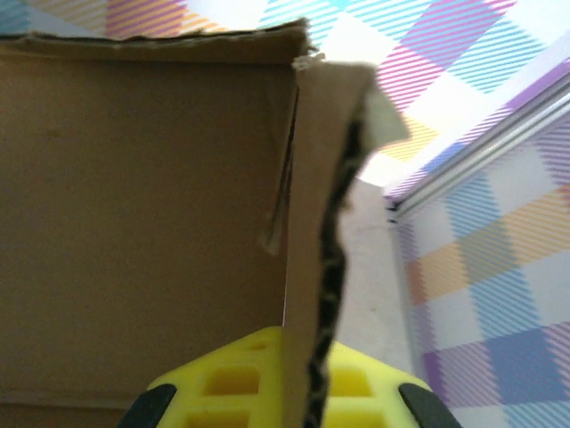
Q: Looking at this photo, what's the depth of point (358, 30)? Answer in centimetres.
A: It's 44.7 centimetres away.
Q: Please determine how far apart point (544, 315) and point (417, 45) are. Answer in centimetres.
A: They're about 39.9 centimetres apart.
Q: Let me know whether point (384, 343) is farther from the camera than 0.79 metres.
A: no
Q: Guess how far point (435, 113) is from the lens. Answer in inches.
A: Roughly 22.0 inches from the viewpoint.
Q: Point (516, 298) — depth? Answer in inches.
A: 19.8 inches, roughly.
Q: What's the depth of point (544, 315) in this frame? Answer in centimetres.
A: Roughly 46.6 centimetres from the viewpoint.
